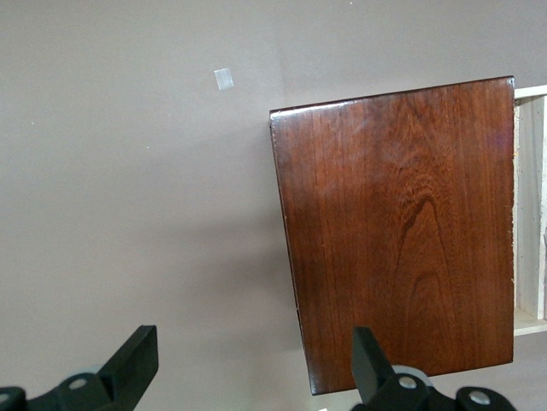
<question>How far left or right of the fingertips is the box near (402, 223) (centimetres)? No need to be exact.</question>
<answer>Best guess: 15 cm to the right.</answer>
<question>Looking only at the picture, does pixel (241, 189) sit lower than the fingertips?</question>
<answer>No.</answer>
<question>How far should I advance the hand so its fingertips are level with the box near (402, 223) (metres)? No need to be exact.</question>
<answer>The box near (402, 223): 0.21 m.</answer>
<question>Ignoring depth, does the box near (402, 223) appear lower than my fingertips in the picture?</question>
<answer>No.</answer>
